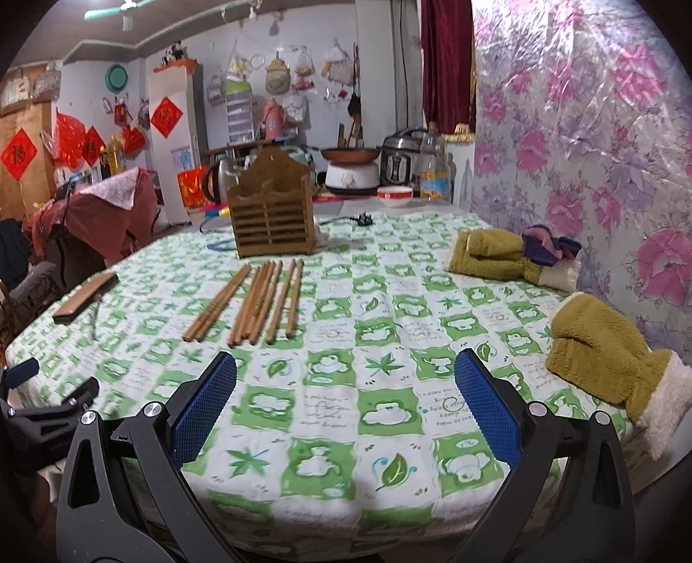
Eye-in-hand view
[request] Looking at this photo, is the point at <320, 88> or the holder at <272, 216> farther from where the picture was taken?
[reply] point at <320, 88>
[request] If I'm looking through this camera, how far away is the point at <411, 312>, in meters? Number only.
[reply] 0.287
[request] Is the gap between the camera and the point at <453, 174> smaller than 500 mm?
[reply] no
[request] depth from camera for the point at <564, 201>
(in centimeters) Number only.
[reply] 37.3
